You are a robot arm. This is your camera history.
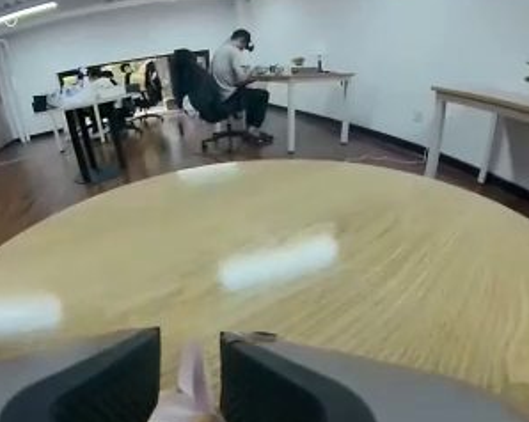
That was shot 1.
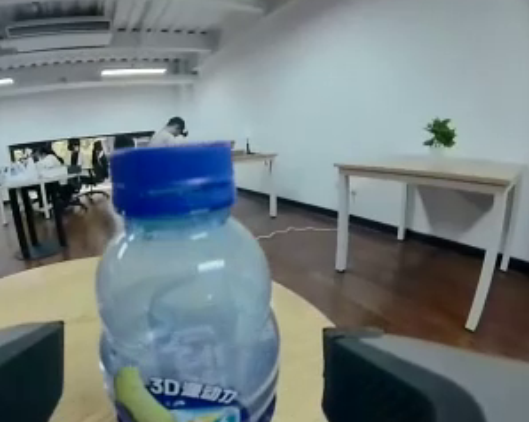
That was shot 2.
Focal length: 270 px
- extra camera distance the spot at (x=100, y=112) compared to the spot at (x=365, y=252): 7.9ft
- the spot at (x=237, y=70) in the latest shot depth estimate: 12.8ft
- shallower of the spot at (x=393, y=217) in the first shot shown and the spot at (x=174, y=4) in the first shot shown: the spot at (x=393, y=217) in the first shot shown
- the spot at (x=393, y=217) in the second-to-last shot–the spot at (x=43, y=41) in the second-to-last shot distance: 20.4ft
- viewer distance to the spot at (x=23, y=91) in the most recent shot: 11.2ft
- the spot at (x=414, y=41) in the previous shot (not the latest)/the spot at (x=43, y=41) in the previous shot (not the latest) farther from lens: the spot at (x=43, y=41) in the previous shot (not the latest)
